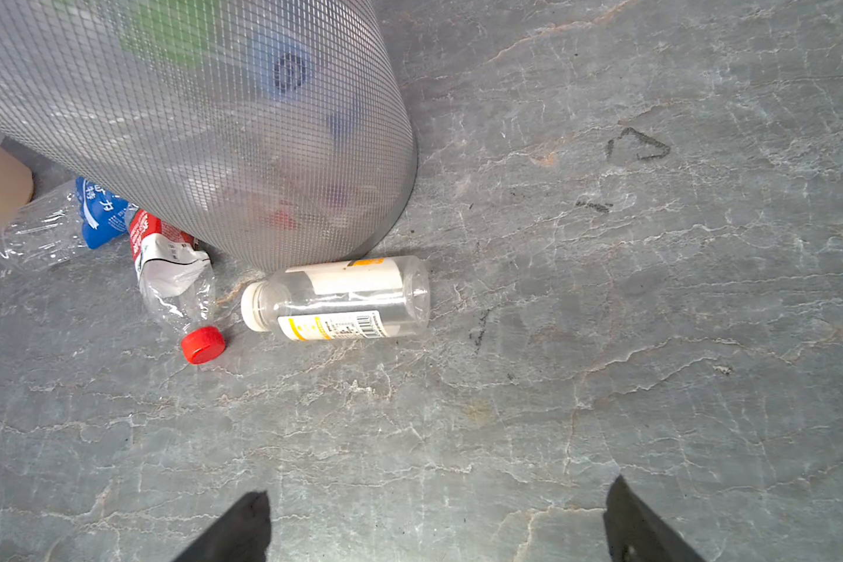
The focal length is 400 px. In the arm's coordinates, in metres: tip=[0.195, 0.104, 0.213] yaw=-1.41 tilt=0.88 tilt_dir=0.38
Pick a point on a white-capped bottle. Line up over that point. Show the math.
White-capped bottle: at (366, 297)
Going straight down, the gripper lands at: (506, 478)
Gap right in the picture ≈ -0.088 m
Gap up in the picture ≈ 0.115 m
Picture right, in the arm's axes = (cos(yaw), sin(yaw)) = (cos(-1.41), sin(-1.41)) = (0.160, -0.987)
Picture up, in the arm's axes = (-sin(yaw), cos(yaw)) = (0.987, 0.160)
Move = gap right · picture right + gap up · picture up = -0.088 · (0.160, -0.987) + 0.115 · (0.987, 0.160) = (0.099, 0.105) m
Goal = tip + move = (0.195, 0.104) + (0.099, 0.105) = (0.294, 0.209) m
Length of the move = √(0.099² + 0.105²) = 0.144 m
Lined up already (within 0.02 m)? 0.144 ≥ 0.02, so no
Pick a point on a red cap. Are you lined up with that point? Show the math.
Red cap: at (202, 346)
Going straight down, the gripper lands at: (506, 478)
Gap right in the picture ≈ -0.252 m
Gap up in the picture ≈ 0.099 m
Picture right, in the arm's axes = (cos(yaw), sin(yaw)) = (cos(-1.41), sin(-1.41)) = (0.160, -0.987)
Picture up, in the arm's axes = (-sin(yaw), cos(yaw)) = (0.987, 0.160)
Move = gap right · picture right + gap up · picture up = -0.252 · (0.160, -0.987) + 0.099 · (0.987, 0.160) = (0.057, 0.265) m
Goal = tip + move = (0.195, 0.104) + (0.057, 0.265) = (0.252, 0.369) m
Length of the move = √(0.057² + 0.265²) = 0.271 m
Lined up (within 0.02 m)? 0.271 ≥ 0.02, so no
